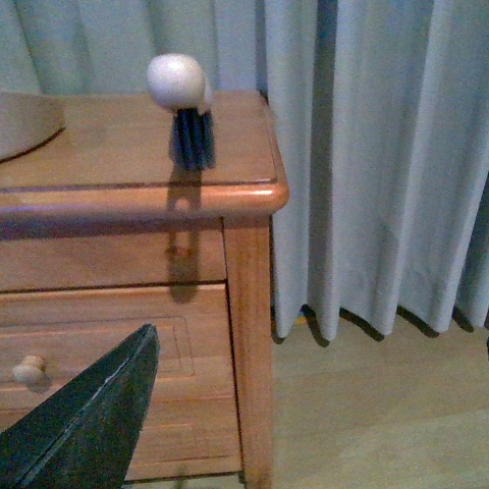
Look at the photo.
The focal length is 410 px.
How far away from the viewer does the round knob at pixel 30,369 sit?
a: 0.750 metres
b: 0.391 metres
b
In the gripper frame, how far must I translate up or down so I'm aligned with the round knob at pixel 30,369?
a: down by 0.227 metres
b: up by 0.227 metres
a
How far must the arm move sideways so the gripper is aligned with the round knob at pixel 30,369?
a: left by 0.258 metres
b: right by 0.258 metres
a
